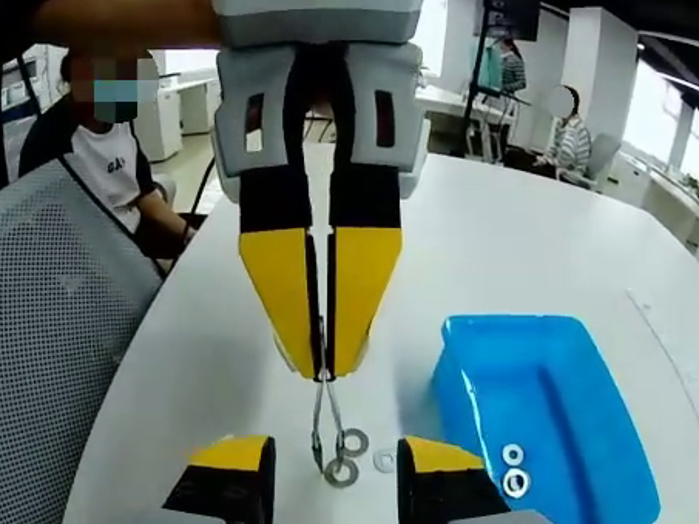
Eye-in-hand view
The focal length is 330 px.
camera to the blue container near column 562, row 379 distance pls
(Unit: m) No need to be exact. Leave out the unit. 0.2
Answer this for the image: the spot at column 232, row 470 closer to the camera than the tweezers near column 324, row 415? yep
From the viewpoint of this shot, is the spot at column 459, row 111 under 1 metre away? nope
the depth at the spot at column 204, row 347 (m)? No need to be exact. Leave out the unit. 0.2
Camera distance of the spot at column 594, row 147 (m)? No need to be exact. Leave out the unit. 1.7
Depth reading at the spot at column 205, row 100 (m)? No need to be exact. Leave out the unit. 3.3
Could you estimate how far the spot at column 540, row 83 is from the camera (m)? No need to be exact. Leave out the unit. 3.3
